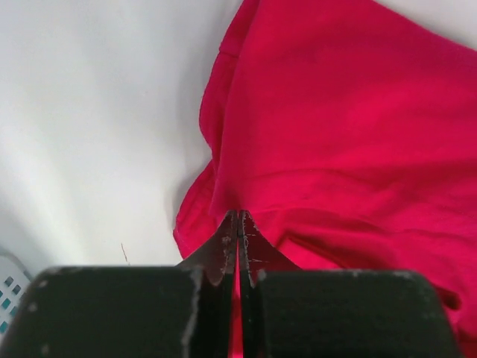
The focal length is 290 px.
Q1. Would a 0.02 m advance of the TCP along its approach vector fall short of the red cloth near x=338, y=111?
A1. yes

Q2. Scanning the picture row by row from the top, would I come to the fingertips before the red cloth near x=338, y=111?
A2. no

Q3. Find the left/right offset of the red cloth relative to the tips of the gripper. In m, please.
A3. right by 0.048

